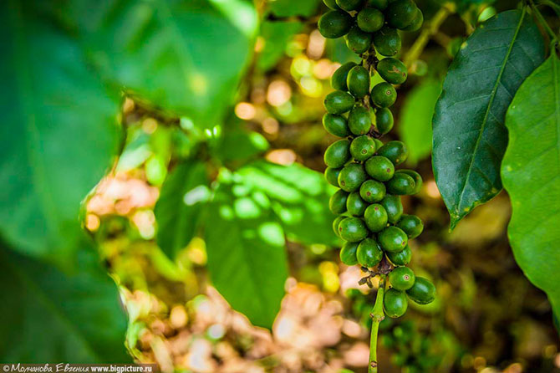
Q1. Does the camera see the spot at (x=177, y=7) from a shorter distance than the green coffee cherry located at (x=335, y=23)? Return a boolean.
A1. true

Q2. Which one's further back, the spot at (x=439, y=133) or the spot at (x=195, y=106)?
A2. spot at (x=439, y=133)

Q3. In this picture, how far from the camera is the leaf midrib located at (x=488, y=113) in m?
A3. 0.252

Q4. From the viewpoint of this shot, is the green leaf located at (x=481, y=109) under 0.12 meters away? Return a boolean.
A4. false

